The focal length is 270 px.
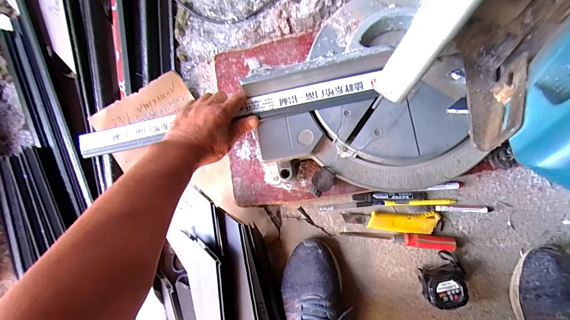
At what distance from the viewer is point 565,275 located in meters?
0.430

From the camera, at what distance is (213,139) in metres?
0.376

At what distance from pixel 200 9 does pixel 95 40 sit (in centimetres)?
22.2

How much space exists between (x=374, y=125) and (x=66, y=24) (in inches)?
26.08

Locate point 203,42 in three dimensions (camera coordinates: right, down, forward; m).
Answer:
(-0.170, -0.244, 0.556)

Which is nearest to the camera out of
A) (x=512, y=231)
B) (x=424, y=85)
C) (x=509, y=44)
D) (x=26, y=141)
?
(x=509, y=44)

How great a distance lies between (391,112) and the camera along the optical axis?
16.34 inches

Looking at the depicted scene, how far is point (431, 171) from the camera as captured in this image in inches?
16.57

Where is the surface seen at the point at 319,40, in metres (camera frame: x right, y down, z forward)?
(0.056, -0.196, 0.439)

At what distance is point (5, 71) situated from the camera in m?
0.585

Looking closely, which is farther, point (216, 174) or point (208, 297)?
point (216, 174)

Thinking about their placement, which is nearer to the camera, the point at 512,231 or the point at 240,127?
the point at 240,127

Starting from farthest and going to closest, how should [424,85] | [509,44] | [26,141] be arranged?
1. [26,141]
2. [424,85]
3. [509,44]

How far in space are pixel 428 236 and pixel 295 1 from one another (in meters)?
0.507

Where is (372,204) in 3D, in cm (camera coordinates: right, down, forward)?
(16.5, 8.5, 50.5)

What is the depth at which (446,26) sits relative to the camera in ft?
0.501

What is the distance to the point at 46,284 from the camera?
0.189 metres

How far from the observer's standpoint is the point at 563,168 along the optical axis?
12.3 centimetres

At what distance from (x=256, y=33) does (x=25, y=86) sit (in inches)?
19.82

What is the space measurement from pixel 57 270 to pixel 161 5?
552 millimetres

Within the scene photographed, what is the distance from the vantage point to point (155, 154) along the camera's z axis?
32.6 cm

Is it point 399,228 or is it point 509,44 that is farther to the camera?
point 399,228

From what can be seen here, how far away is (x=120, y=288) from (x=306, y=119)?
0.322 meters
